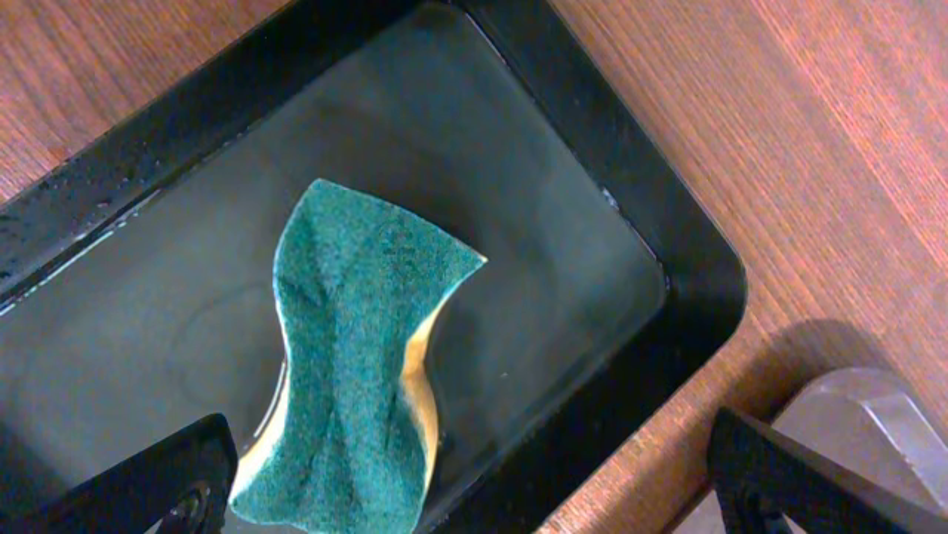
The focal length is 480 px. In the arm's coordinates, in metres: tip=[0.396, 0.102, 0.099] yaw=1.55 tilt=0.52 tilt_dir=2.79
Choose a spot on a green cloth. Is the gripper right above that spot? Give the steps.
Green cloth: pixel (371, 266)
Spot straight below the gripper: (428, 364)
Gap right in the image ≈ -0.022 m
Gap up in the image ≈ 0.037 m
Image right, in the arm's axes = (cos(yaw), sin(yaw)) = (cos(1.55), sin(1.55)) = (0.021, 1.000)
Image up, in the arm's axes = (-sin(yaw), cos(yaw)) = (-1.000, 0.021)
Move = gap right × image right + gap up × image up = -0.022 × (0.021, 1.000) + 0.037 × (-1.000, 0.021) = (-0.037, -0.021) m
Target = tip + move = (0.396, 0.102) + (-0.037, -0.021) = (0.359, 0.081) m
Length of the move = √((-0.037)² + (-0.021)²) = 0.043 m
Lined up (within 0.02 m)? 0.043 ≥ 0.02, so no
